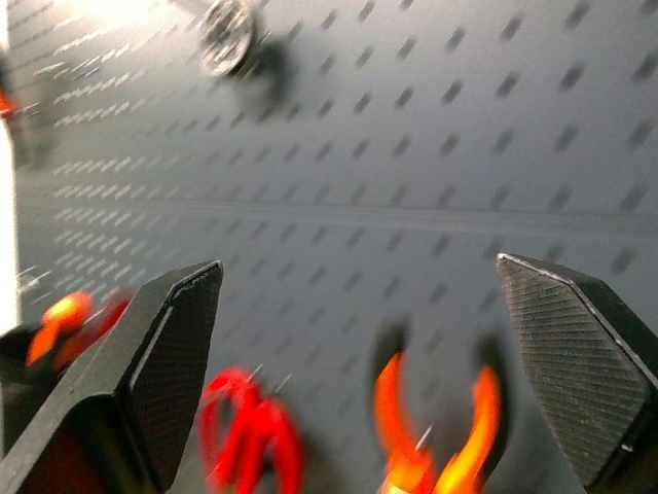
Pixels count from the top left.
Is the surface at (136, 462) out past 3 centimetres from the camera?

yes

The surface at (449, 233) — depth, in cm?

approx. 21.1 centimetres

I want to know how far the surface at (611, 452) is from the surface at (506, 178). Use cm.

approx. 15.0 centimetres

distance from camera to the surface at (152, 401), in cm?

approx. 6.5 centimetres

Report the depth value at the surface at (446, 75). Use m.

approx. 0.207 metres

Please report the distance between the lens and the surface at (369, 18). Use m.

approx. 0.228 metres

